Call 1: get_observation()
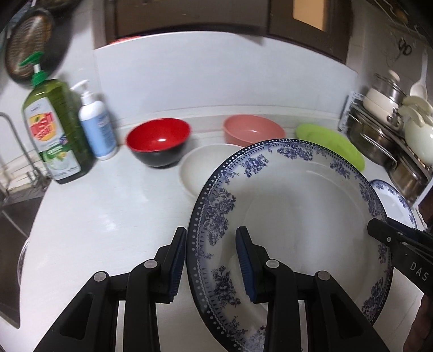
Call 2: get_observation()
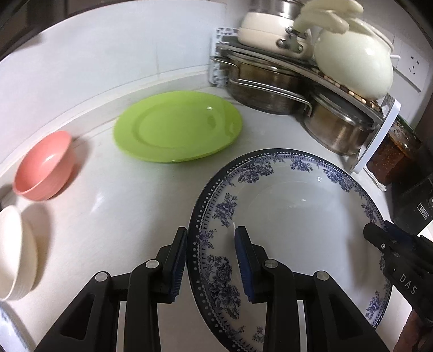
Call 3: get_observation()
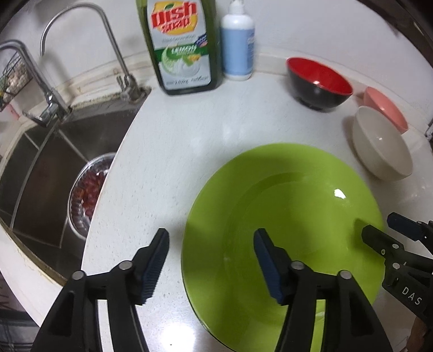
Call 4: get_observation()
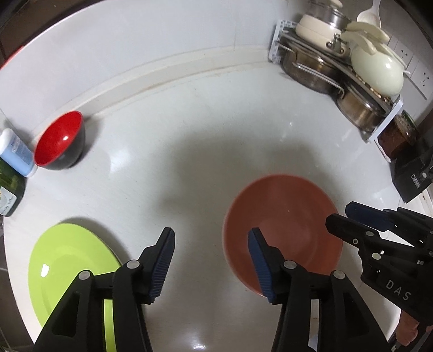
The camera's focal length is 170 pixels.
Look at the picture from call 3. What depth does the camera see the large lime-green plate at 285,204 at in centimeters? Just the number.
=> 15.6
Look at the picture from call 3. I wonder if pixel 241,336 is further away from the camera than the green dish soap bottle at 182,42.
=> No
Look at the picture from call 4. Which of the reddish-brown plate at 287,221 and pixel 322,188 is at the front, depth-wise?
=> reddish-brown plate at 287,221
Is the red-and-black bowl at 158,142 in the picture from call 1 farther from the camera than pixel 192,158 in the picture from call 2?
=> Yes
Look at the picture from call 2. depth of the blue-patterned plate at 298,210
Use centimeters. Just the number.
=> 16.6
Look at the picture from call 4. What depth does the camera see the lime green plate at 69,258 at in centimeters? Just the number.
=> 15.1
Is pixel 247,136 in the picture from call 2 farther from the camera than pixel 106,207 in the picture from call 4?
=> Yes
